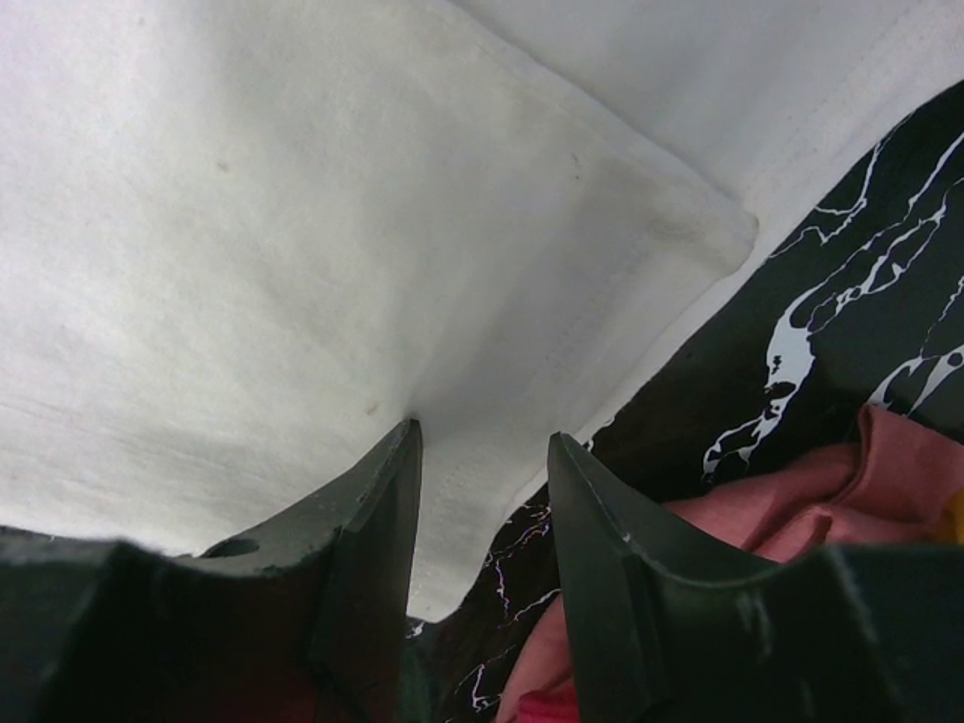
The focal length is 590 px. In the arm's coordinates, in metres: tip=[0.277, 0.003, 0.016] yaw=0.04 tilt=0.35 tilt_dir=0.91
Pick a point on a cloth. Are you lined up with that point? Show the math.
Cloth: at (878, 490)
Where the gripper would land: (475, 428)
Error right in the image: about 0.121 m
Error up in the image: about -0.033 m
Image right, in the arm's axes = (cos(yaw), sin(yaw)) = (cos(0.04), sin(0.04)) = (0.999, 0.040)
Image up, in the arm's axes = (-sin(yaw), cos(yaw)) = (-0.040, 0.999)
Move = error right * image right + error up * image up = 0.121 * (0.999, 0.040) + (-0.033) * (-0.040, 0.999) = (0.122, -0.028) m
New position = tip + move = (0.277, 0.003) + (0.122, -0.028) = (0.399, -0.025) m
Length of the move = sqrt(0.122^2 + (-0.028)^2) = 0.125 m
Lined up (within 0.02 m)? 0.125 >= 0.02, so no
